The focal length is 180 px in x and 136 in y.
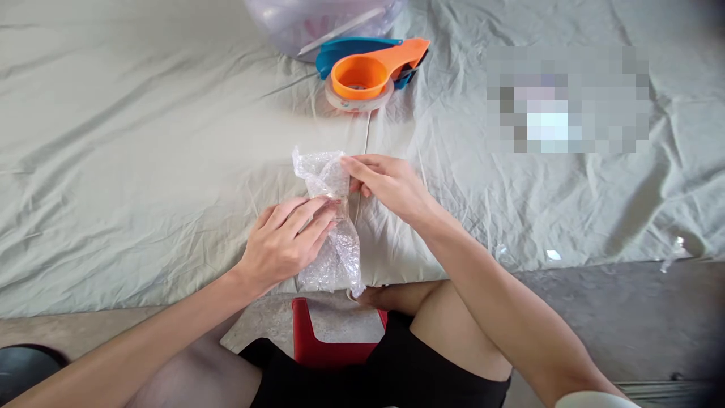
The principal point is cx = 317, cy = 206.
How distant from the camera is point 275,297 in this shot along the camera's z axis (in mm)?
721

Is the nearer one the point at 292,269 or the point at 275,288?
the point at 292,269

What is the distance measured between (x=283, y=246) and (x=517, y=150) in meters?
0.424

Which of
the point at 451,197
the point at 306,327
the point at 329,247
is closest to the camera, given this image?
the point at 329,247

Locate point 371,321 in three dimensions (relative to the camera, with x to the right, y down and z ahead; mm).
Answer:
(221, 622, 725)

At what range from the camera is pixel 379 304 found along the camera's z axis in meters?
0.513

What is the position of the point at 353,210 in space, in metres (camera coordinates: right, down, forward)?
(0.055, 0.010, 0.273)

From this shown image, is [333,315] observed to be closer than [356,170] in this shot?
No

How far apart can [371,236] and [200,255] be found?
0.255m

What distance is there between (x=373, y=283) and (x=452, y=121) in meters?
0.363

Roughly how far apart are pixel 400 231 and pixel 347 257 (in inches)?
4.42

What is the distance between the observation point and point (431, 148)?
28.9 centimetres

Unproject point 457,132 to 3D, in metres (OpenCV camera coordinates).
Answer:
(0.230, -0.158, 0.293)

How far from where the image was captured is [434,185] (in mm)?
281

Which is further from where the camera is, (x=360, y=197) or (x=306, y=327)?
(x=306, y=327)

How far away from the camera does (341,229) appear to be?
0.227 meters

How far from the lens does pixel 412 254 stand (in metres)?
0.267

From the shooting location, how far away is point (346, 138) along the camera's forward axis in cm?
28.8

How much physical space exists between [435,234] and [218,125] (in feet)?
1.200

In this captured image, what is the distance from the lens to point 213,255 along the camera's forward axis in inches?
10.26

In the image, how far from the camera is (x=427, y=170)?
0.285 metres

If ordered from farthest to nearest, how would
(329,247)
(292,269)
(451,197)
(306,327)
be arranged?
1. (306,327)
2. (451,197)
3. (329,247)
4. (292,269)

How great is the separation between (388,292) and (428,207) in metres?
0.434
